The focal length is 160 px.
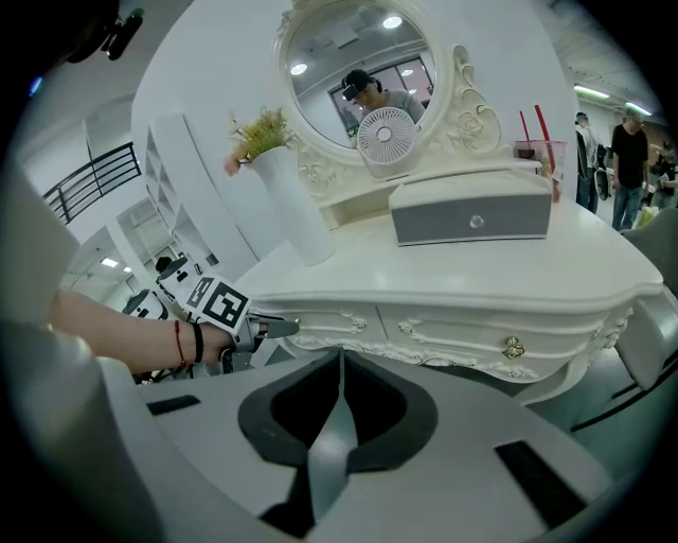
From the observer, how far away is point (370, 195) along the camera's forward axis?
1.353ft

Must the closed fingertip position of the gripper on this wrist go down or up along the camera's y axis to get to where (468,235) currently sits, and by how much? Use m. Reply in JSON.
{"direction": "up", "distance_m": 0.109}

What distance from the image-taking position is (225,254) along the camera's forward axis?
0.946 meters

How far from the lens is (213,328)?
18.8 cm

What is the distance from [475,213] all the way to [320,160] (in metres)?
0.508

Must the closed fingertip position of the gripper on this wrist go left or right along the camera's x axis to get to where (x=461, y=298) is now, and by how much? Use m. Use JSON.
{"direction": "right", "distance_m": 0.136}

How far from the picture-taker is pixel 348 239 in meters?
0.397

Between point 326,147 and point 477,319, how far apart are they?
599 mm

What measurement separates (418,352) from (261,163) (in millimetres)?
464

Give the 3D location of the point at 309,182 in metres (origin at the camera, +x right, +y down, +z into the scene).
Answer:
(-0.120, -0.343, 0.549)

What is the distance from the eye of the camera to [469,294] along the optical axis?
14.4 centimetres

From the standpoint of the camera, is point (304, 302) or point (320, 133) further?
point (320, 133)

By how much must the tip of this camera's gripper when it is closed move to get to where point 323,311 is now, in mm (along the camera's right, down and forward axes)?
(-29, 21, 203)

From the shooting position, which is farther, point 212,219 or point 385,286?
point 212,219

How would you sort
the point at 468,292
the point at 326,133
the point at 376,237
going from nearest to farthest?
the point at 468,292 → the point at 376,237 → the point at 326,133

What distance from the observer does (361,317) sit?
0.923 ft

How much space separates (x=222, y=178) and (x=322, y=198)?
2.511 feet

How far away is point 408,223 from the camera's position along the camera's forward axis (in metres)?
0.235

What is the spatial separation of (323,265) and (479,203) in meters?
0.287

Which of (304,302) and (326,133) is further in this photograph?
(326,133)

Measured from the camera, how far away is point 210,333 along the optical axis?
18.3cm

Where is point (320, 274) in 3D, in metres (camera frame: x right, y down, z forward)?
(-0.041, 0.001, 0.305)

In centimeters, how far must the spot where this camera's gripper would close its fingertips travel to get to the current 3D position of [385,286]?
12.5

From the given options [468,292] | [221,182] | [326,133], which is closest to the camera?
[468,292]

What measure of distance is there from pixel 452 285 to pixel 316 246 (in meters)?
0.256

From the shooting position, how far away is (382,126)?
1.001 feet

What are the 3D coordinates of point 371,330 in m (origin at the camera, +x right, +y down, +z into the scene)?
(0.057, 0.109, 0.297)
